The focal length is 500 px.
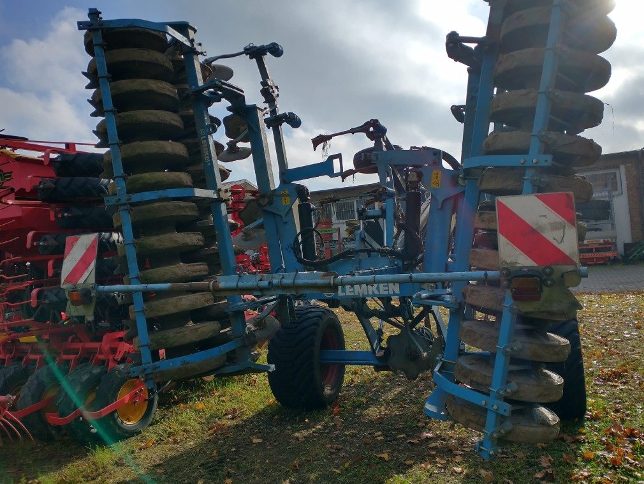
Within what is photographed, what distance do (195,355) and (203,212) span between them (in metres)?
1.47

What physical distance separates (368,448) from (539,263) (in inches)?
98.4

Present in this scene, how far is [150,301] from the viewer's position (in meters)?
3.93

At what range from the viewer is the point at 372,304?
1047cm

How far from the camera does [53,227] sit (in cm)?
663

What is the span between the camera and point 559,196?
2.81m

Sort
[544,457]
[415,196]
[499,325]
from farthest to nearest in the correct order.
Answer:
[415,196]
[544,457]
[499,325]

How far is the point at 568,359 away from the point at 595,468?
0.95 m

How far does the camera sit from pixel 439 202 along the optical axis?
14.7 feet

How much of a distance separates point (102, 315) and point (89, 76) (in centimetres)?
316

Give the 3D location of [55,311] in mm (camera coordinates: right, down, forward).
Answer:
(-3268, 849, 6242)

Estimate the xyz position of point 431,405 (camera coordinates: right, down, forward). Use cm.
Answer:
(78, 116, 359)

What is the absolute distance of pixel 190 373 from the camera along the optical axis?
13.0ft

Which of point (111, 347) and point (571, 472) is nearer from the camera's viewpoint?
point (571, 472)

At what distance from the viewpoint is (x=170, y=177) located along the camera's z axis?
4.06 m

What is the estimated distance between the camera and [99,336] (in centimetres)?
628

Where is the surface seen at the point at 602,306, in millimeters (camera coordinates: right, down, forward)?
(6080, 1403, 10858)

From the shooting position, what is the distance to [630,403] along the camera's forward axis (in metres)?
4.89

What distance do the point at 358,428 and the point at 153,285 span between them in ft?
8.44

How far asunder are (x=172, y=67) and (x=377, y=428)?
3839 millimetres

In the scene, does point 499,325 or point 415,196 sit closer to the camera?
point 499,325

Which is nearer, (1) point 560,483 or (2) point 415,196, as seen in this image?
(1) point 560,483

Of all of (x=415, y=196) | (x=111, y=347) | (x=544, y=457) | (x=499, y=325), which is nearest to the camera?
(x=499, y=325)
